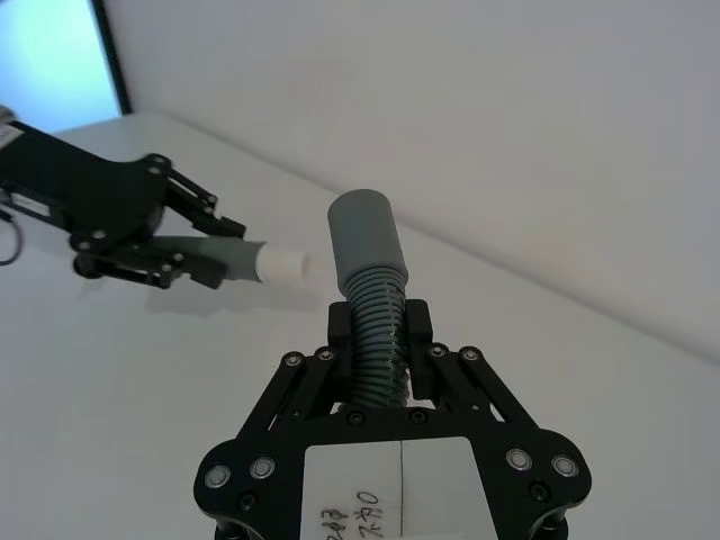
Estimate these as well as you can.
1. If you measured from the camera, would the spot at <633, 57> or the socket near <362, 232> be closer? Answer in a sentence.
Weighing the spot at <633, 57> against the socket near <362, 232> for camera distance, the nearer is the socket near <362, 232>.
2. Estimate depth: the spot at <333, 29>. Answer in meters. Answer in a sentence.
Along the camera's viewing axis, the spot at <333, 29> is 0.399 m out.
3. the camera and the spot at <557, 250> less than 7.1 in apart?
No
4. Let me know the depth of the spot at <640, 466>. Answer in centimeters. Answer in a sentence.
In camera coordinates, the spot at <640, 466> has a depth of 24.6 cm.
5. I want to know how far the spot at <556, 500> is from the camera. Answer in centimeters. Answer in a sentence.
From where the picture was taken, the spot at <556, 500> is about 9.4 cm away.
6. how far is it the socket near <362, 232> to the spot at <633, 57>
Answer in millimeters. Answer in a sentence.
The real-world distance between the socket near <362, 232> and the spot at <633, 57> is approximately 220 mm.
